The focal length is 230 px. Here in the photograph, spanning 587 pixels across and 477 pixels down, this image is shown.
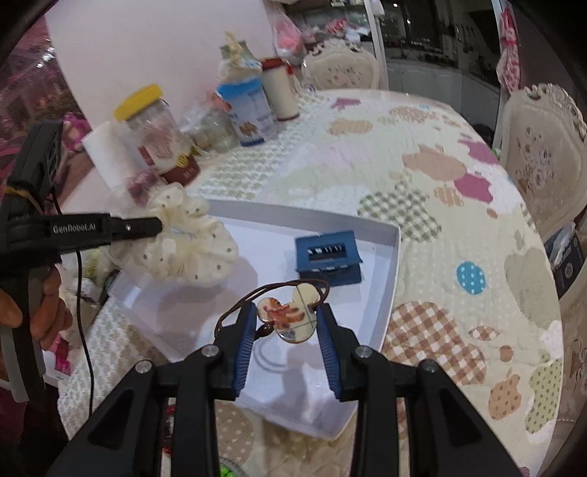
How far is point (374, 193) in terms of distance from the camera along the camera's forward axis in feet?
0.968

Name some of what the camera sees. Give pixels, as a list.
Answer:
- mouse-head hair tie (290, 319)

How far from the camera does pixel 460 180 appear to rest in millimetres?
267

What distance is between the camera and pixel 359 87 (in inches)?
41.23

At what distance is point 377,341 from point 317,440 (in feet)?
0.325

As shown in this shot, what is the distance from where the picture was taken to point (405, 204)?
0.872ft

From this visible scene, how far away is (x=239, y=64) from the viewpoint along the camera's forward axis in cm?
32.9

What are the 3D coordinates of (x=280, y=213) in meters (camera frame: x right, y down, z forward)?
(-0.003, -0.048, 0.282)

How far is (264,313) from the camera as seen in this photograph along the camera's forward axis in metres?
0.129

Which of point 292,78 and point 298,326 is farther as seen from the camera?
point 292,78

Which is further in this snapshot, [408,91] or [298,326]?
[408,91]

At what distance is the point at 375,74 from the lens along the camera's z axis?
963 mm

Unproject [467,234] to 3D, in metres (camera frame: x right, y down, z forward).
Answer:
(0.231, -0.021, 0.211)

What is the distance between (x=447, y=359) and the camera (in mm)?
144

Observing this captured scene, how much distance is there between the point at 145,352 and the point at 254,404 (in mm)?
167

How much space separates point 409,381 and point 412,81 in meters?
3.296

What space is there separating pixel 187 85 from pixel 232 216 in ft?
1.853

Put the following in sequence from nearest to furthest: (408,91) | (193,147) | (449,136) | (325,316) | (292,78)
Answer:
(325,316) → (449,136) → (292,78) → (193,147) → (408,91)
